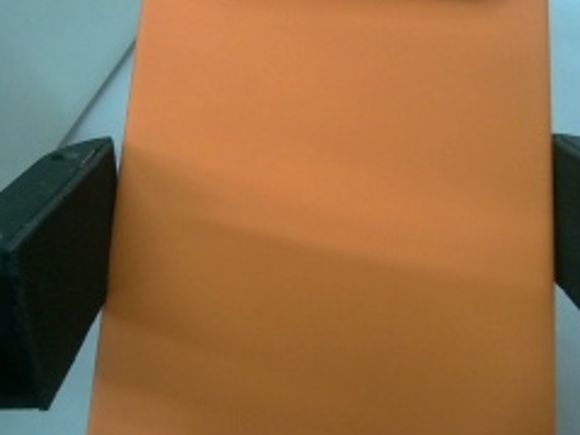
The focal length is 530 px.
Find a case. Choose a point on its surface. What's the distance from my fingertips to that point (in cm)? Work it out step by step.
Where the fingertips would meet: at (332, 207), depth ≈ 11.2 cm
Case: at (336, 188), depth ≈ 8.3 cm
Ahead = object depth - fingertip depth = 8.3 - 11.2 = -2.9 cm
Right of the fingertips ≈ -0.2 cm
Down from the fingertips ≈ -0.5 cm
Straight-line distance = √(ahead² + right² + down²) = √((-2.9)² + (-0.2)² + (-0.5)²) = 2.9 cm
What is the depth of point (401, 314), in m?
0.080
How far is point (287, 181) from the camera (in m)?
0.083
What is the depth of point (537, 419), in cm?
7.7
